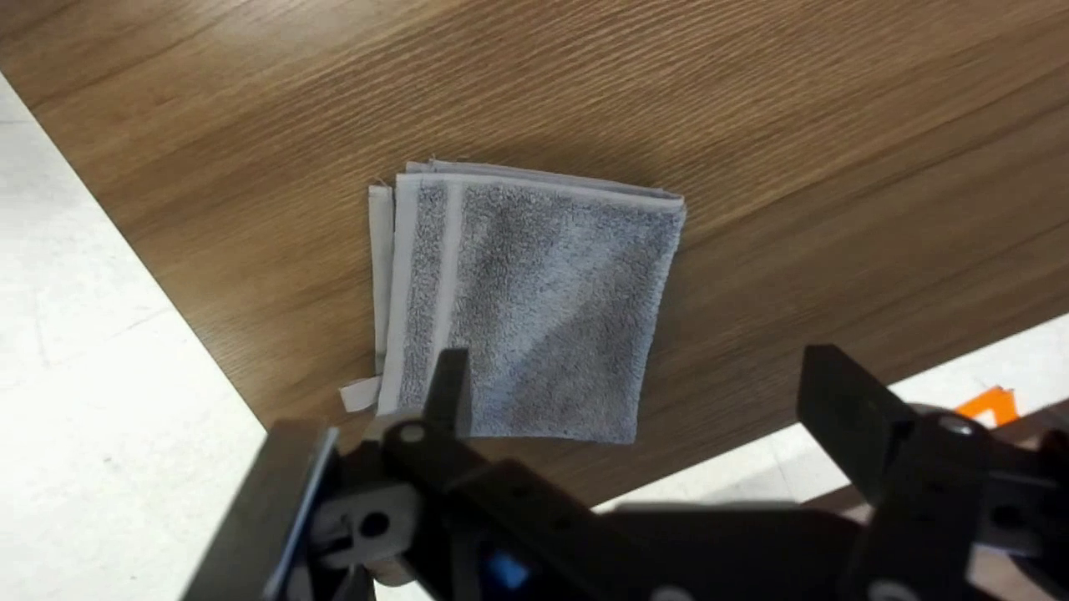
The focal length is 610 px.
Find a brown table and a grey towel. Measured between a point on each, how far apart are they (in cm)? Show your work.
Brown table: at (793, 125), depth ≈ 36.3 cm
Grey towel: at (534, 310), depth ≈ 39.1 cm
Gap in the image plane ≈ 18.8 cm
Depth gap = 39.1 - 36.3 = 2.8 cm
Total distance = √(gap in the image plane² + depth gap²) = √(18.8² + 2.8²) = 19.0 cm
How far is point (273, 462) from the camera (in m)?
0.103
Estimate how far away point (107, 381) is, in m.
1.143
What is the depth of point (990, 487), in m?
0.111
